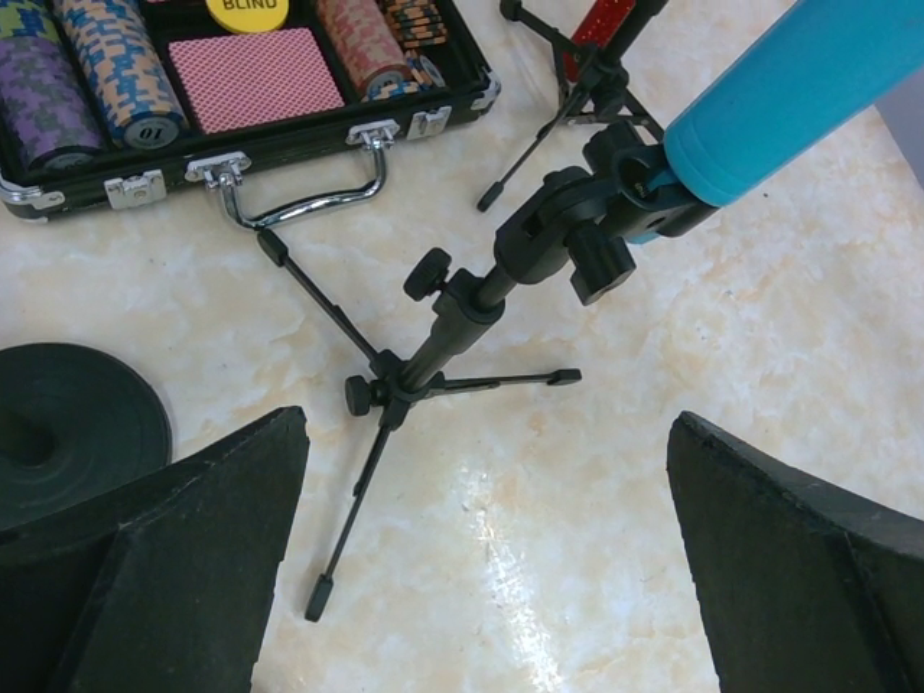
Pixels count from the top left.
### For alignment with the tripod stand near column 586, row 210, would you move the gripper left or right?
right

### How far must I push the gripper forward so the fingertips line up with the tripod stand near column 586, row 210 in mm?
55 mm

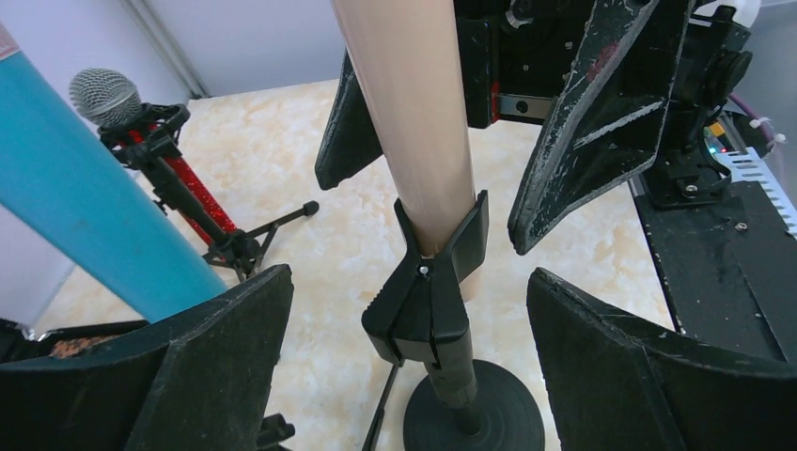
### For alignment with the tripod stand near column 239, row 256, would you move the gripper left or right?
left

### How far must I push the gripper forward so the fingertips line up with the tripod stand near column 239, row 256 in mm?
165 mm

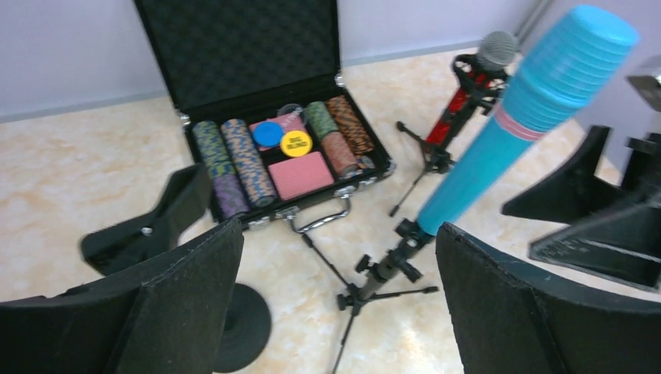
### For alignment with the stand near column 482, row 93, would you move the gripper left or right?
right

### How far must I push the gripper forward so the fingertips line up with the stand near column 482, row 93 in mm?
302 mm

